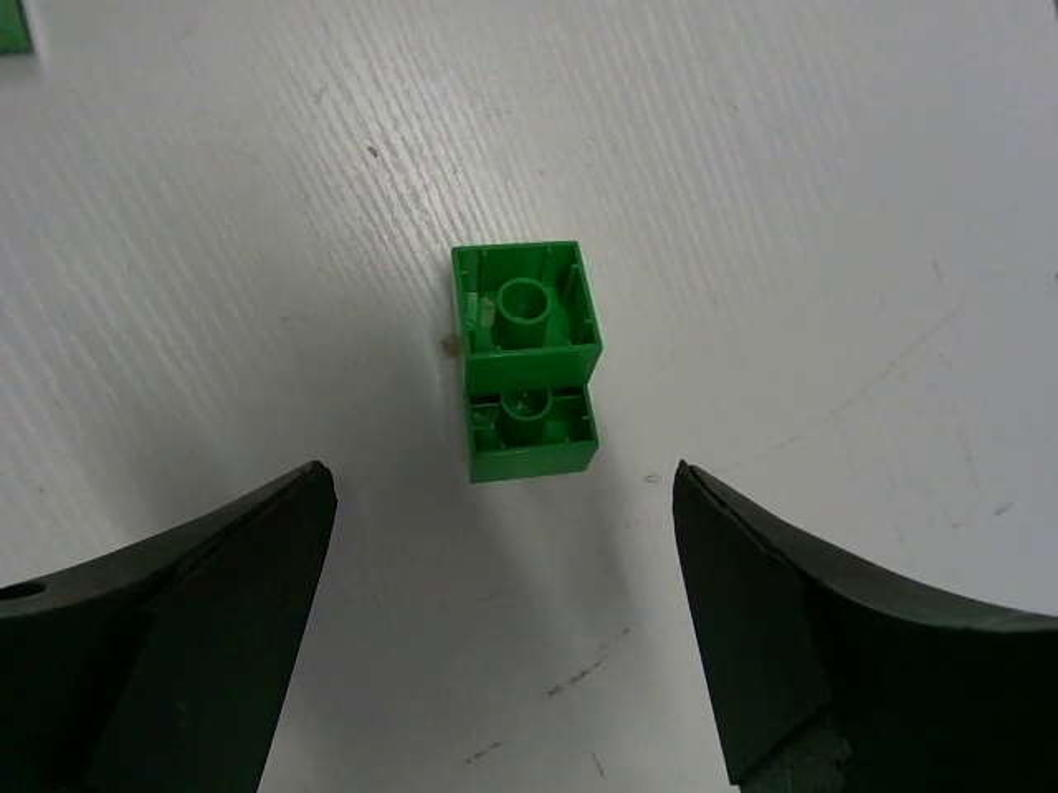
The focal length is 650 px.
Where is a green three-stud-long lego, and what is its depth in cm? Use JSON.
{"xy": [523, 298], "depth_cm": 15.8}
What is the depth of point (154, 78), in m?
0.16
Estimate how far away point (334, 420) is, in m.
0.18
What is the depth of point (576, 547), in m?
0.20
